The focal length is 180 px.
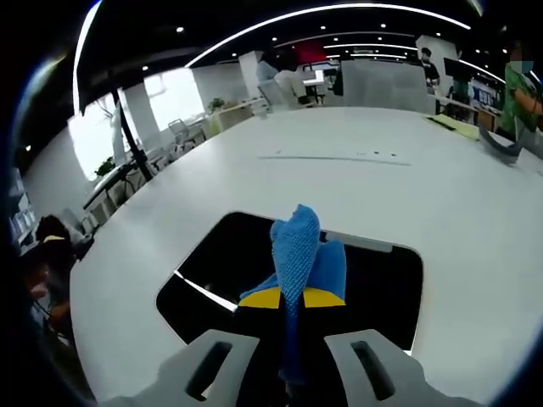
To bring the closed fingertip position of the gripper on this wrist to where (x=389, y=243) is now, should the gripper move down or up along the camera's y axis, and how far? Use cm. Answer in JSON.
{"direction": "up", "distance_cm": 2.2}

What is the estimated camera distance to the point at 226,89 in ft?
15.125

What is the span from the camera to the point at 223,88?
4528 millimetres

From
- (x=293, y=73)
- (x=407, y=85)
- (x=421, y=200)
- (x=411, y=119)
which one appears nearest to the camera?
(x=421, y=200)

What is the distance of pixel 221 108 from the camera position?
3337 millimetres

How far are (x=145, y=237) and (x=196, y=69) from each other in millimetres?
5768

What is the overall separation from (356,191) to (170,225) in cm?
28.6

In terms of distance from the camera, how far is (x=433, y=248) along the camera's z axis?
0.404 feet

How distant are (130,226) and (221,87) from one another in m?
5.877

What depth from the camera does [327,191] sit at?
23.1 cm

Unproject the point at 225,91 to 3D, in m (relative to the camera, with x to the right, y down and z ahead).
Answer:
(-1.796, -3.710, 4.603)

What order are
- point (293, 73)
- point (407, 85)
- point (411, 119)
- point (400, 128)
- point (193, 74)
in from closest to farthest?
point (400, 128) < point (411, 119) < point (407, 85) < point (293, 73) < point (193, 74)

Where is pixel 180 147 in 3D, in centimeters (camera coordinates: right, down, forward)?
(-229.9, -135.9, 342.5)

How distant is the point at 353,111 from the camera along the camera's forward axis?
61.6 centimetres

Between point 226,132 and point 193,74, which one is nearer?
point 226,132

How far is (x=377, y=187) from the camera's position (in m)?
0.213

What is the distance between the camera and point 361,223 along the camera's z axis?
175 mm

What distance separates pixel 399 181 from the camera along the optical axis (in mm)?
212

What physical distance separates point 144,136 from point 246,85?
367.6cm

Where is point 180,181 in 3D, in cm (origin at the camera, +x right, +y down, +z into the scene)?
(-26.2, -7.0, 40.7)

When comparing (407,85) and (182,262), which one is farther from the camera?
(407,85)

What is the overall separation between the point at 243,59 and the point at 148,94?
10.759 ft

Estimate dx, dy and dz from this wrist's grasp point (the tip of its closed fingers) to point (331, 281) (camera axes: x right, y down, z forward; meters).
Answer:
(0.021, -0.007, -0.019)

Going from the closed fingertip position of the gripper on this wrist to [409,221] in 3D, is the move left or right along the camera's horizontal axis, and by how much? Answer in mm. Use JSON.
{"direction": "right", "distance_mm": 126}

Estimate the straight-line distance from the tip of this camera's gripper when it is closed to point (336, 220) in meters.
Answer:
0.086

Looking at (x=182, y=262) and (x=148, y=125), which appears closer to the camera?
(x=182, y=262)
